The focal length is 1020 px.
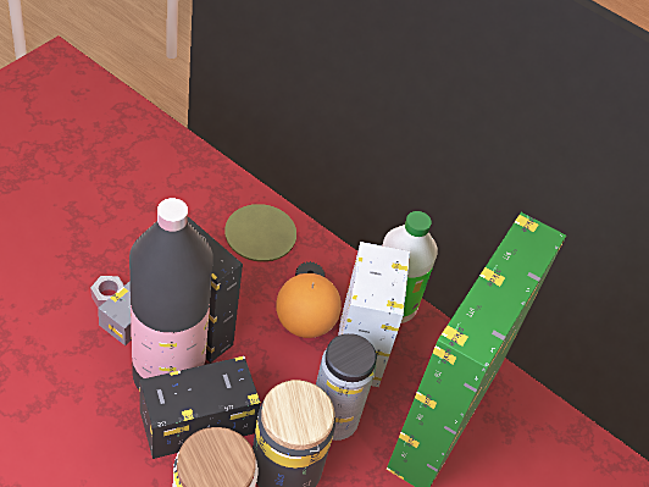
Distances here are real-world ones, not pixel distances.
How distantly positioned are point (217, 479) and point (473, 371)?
285 millimetres

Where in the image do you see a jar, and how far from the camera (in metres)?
(214, 481), 1.045 metres

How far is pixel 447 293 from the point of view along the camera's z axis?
6.161ft

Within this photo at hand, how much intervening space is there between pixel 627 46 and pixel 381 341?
0.51 metres

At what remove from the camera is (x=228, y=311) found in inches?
47.78

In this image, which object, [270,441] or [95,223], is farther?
[95,223]

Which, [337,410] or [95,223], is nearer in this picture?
[337,410]

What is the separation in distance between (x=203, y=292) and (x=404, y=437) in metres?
0.28

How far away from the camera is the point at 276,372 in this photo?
127.6 cm

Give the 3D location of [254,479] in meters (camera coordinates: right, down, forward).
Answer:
(-0.074, 0.247, 1.071)

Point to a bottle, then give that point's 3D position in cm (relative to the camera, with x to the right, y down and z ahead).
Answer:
(170, 294), at (-16.0, 5.3, 105.3)

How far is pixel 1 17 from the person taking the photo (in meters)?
2.67

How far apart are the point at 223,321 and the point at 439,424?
0.29 m

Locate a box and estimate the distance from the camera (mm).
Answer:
[376, 299], 1165 mm

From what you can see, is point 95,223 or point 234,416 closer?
point 234,416

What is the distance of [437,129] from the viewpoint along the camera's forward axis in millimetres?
1649

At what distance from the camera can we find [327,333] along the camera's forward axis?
132.2cm

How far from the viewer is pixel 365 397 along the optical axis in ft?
3.83

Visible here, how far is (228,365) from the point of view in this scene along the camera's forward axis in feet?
3.89

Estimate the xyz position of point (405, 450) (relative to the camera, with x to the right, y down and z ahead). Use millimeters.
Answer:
(92, 235, 1162)
